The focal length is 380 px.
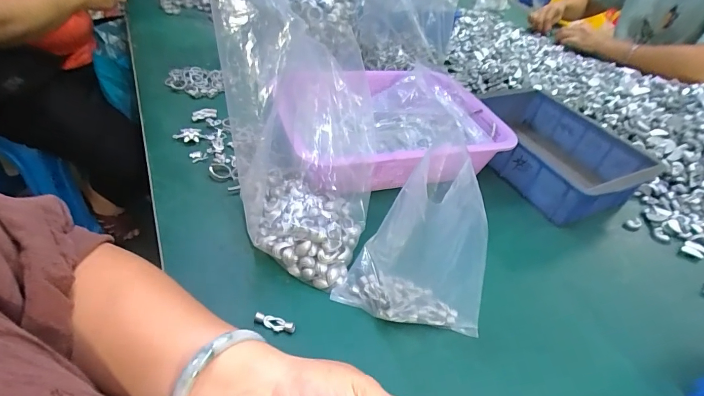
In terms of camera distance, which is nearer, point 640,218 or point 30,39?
point 640,218

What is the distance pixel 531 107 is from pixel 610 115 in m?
0.131

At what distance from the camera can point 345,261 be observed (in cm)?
38.5

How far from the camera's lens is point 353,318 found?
0.367 meters

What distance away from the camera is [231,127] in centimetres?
55.8

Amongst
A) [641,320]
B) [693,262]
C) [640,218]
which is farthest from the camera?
[640,218]

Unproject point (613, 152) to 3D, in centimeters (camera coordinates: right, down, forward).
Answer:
(39.5, -6.9, 57.0)

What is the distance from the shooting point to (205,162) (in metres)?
0.497

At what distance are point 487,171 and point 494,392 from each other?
0.331m

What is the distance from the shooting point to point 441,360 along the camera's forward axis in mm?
347

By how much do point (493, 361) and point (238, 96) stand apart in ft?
1.081

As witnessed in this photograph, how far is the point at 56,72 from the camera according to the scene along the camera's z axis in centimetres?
79.9

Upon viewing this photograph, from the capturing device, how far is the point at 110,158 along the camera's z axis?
875 mm

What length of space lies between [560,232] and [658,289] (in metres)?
0.120

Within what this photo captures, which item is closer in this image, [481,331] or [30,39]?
[481,331]

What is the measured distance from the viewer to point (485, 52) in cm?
90.2

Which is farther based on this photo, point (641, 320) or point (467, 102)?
point (467, 102)

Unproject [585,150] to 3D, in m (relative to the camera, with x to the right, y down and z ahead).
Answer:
(0.376, -0.076, 0.607)

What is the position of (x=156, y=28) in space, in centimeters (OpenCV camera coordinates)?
(-42.7, -37.0, 82.1)

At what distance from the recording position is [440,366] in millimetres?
343

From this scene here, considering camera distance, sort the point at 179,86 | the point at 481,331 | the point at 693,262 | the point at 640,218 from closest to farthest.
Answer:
the point at 481,331 → the point at 693,262 → the point at 640,218 → the point at 179,86

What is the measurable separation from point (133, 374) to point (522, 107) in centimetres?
67.9

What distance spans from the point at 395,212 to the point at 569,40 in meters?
0.935
